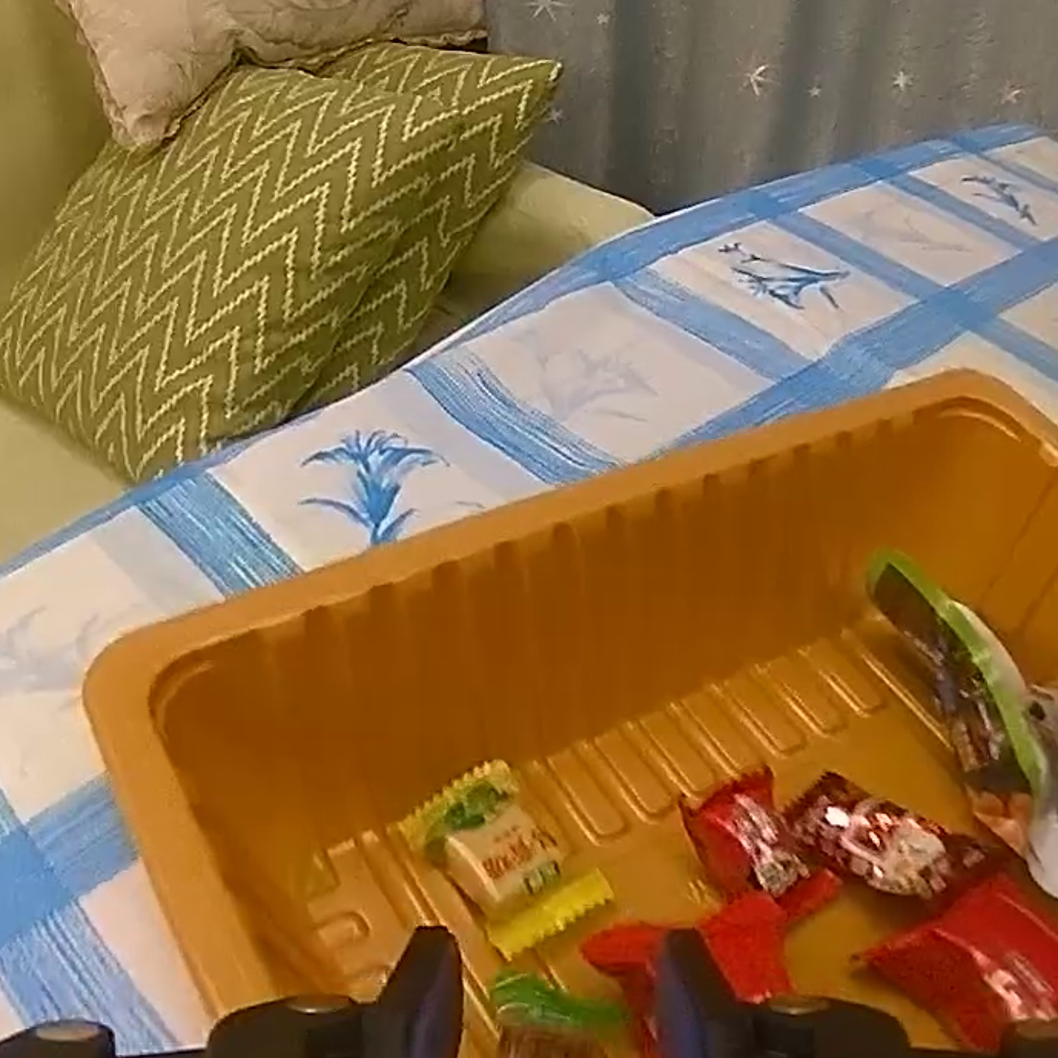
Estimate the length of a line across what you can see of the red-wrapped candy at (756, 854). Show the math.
Actual span ~ 3.6 cm
Endpoints: (717, 789), (795, 917)
Span in the image = sqrt((795 - 717)**2 + (917 - 789)**2) = 150 px
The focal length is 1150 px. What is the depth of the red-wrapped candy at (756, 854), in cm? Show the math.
Depth = focal length * actual span / span in the image = 1150 * 3.6 / 150 = 27.6 cm
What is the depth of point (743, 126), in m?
0.92
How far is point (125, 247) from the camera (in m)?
0.85
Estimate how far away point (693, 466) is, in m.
0.29
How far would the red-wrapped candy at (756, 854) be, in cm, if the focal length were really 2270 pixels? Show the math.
Depth = focal length * actual span / span in the image = 2270 * 3.6 / 150 = 54.5 cm
